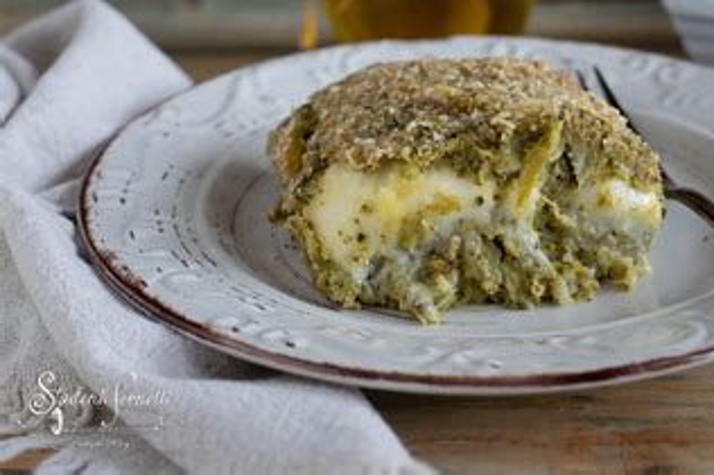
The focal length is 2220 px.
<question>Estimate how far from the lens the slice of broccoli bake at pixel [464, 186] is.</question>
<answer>0.637 metres</answer>
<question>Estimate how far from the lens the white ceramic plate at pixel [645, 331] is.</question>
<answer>0.610 metres</answer>
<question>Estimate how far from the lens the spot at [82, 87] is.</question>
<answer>0.742 metres</answer>
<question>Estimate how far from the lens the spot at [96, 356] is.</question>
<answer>0.592 metres</answer>
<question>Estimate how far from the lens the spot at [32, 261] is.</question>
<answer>0.625 metres</answer>
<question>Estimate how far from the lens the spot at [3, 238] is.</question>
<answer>0.659 metres</answer>
